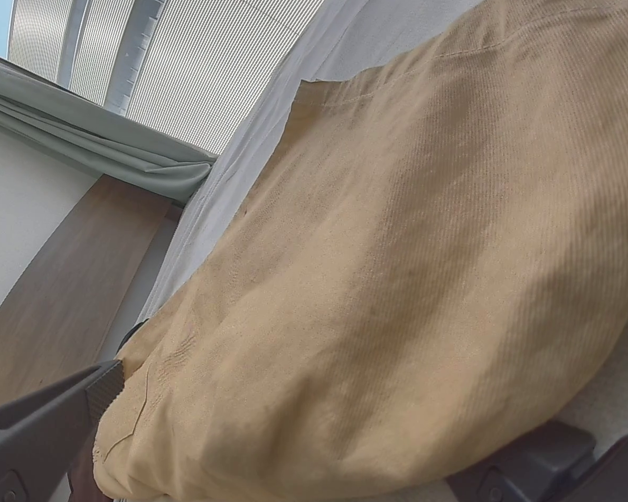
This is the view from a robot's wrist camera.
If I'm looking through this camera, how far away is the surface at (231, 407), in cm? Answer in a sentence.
The estimated depth of the surface at (231, 407) from the camera is 7.5cm.
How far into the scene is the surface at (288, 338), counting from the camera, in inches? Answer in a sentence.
Along the camera's viewing axis, the surface at (288, 338) is 2.8in out.
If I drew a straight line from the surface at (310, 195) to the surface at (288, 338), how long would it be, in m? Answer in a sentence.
The distance of the surface at (310, 195) from the surface at (288, 338) is about 0.090m.
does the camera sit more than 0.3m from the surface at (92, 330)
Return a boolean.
True
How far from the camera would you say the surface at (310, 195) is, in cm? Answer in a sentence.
In this image, the depth of the surface at (310, 195) is roughly 14.4cm.
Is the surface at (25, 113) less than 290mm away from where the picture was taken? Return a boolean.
False
